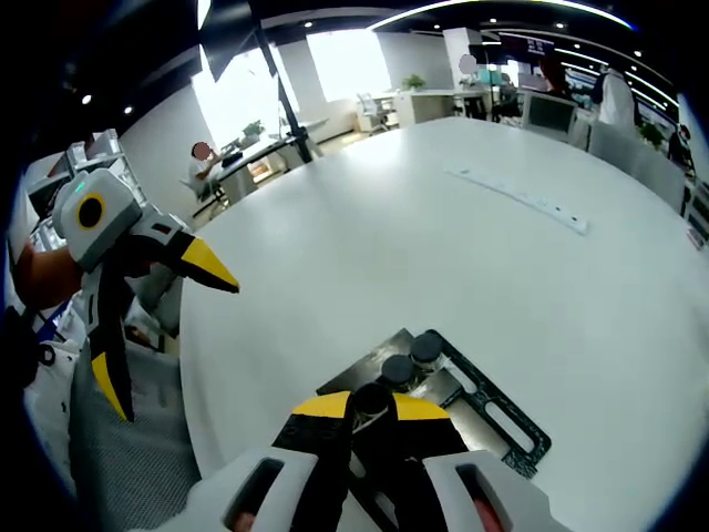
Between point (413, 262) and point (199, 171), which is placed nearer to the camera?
point (413, 262)

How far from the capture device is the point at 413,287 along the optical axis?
0.830ft

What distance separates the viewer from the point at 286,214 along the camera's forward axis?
0.454 metres

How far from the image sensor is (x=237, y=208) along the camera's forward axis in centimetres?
58.1

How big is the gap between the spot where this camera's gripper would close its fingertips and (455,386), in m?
0.055

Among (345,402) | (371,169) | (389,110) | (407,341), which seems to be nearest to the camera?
(345,402)

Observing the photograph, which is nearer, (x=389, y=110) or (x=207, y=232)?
(x=207, y=232)

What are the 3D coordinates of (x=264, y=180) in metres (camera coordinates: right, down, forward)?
(-1.599, -1.622, 3.220)

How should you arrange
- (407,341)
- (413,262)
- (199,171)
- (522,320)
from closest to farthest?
(407,341) → (522,320) → (413,262) → (199,171)

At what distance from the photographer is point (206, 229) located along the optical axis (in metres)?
0.559

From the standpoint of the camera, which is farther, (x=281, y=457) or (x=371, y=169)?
(x=371, y=169)

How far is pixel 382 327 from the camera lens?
228mm

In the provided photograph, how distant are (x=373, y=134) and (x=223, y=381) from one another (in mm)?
4501

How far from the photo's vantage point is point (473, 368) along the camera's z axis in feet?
0.566

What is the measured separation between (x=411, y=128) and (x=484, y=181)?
1.885 feet

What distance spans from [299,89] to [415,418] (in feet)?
16.137

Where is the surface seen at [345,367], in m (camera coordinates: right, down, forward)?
(-0.019, 0.079, 0.208)

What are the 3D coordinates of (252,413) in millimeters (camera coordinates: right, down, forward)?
(-114, 132, 190)

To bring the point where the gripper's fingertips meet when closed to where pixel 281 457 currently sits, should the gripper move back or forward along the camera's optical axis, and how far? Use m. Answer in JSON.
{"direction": "back", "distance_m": 0.074}

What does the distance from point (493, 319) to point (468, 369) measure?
0.197ft

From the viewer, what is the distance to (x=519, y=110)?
8.522ft

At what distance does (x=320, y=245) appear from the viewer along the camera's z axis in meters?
0.345

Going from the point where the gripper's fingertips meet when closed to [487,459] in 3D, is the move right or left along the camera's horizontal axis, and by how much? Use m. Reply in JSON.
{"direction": "right", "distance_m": 0.032}

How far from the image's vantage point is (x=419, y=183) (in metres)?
0.414

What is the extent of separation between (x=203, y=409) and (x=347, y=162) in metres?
0.642

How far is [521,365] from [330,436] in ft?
0.587

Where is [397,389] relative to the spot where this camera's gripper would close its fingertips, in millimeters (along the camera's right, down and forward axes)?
(15, 3, 6)
